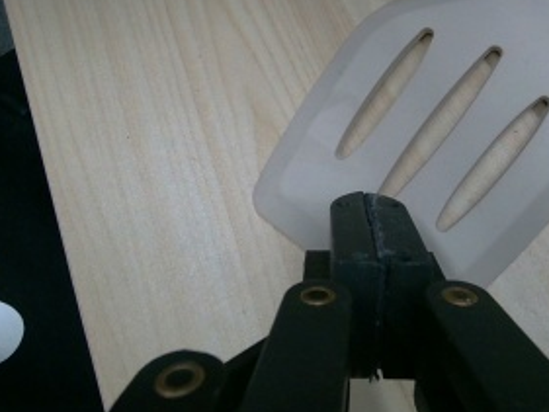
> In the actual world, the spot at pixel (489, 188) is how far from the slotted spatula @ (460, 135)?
17 millimeters
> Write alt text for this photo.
A black gripper with its jaws closed is seen over a pale slotted spatula on a light wood surface.
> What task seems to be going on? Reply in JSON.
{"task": "handling a slotted spatula with a gripper"}
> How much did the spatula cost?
I can't tell its price from the photo.
